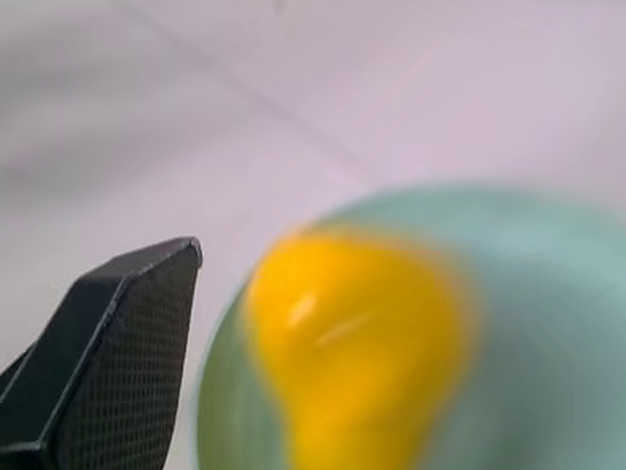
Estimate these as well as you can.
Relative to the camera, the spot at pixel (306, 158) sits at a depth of 31.5 cm.
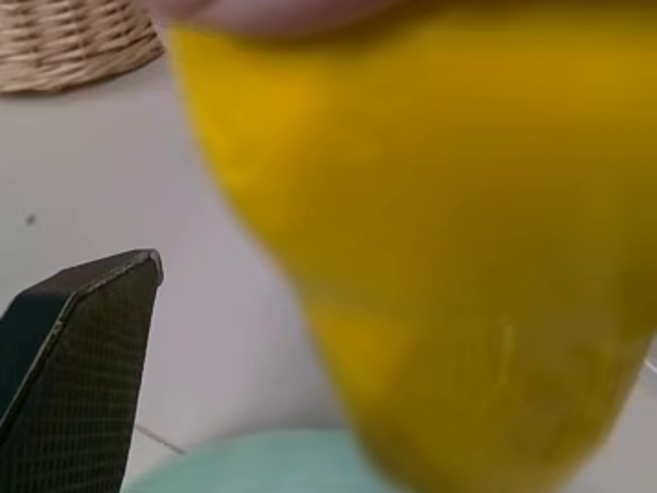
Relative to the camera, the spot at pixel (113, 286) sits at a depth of 8.3 cm.
